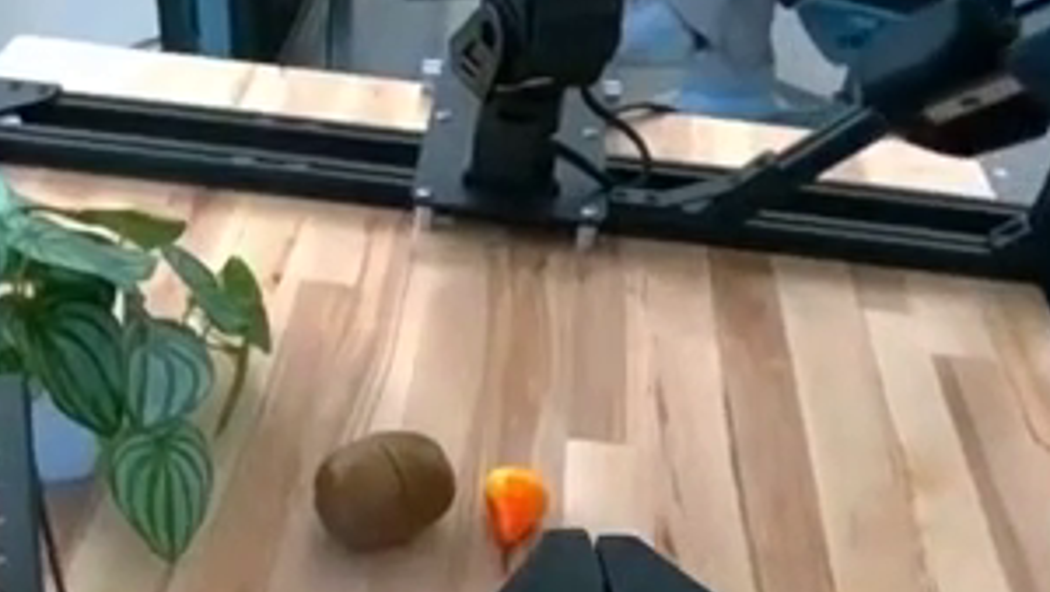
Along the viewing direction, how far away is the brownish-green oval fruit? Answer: About 20.4 inches.
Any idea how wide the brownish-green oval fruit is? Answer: Maybe 2.5 inches.
